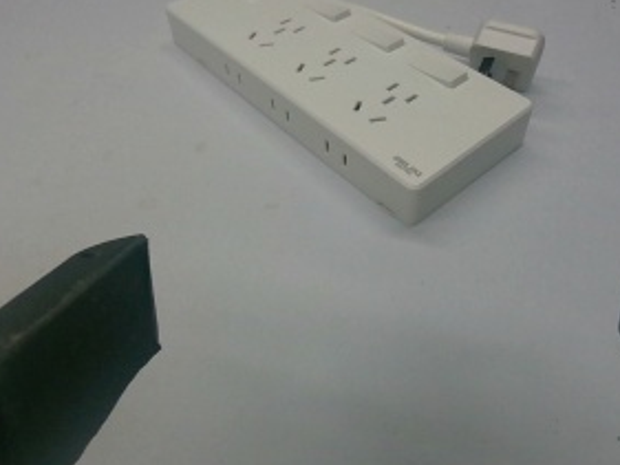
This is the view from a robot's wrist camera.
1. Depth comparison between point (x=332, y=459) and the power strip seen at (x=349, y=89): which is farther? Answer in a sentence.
Between the power strip seen at (x=349, y=89) and point (x=332, y=459), the one that lies farther from the camera is the power strip seen at (x=349, y=89).
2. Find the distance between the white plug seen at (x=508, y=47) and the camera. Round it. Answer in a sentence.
The white plug seen at (x=508, y=47) is at a depth of 24 cm.
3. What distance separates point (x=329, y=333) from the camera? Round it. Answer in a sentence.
From the viewpoint of this photo, point (x=329, y=333) is 18 cm away.
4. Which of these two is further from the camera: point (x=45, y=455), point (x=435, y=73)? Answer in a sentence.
As for point (x=45, y=455) and point (x=435, y=73), the farther away is point (x=435, y=73).
